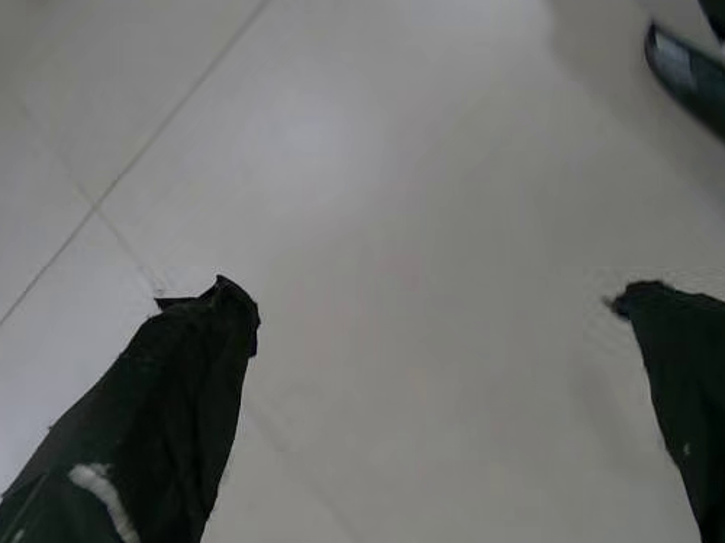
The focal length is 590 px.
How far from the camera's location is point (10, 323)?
62.1cm

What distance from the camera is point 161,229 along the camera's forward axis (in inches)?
20.21

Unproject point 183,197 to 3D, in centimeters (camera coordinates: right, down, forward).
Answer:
(-14.8, -6.2, 49.8)

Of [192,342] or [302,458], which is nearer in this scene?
[192,342]

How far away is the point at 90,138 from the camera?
1.731 ft

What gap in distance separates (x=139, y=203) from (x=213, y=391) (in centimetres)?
47.0

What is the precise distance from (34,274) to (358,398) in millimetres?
356

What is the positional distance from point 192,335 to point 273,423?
431 mm

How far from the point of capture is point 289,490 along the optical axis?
19.67 inches

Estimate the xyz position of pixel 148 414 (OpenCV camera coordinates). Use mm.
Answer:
(-24, 16, 69)

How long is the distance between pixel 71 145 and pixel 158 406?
1.770ft

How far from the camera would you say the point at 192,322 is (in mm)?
84

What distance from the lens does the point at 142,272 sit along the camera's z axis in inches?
20.89

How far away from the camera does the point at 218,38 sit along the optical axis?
1.500 feet

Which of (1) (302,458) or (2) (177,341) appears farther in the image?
(1) (302,458)

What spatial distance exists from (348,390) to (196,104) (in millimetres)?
258

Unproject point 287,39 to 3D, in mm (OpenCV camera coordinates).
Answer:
(-56, -176, 441)

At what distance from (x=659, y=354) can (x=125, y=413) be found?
0.078 meters

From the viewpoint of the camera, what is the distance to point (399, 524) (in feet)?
1.531

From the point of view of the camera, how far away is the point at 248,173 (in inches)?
18.44
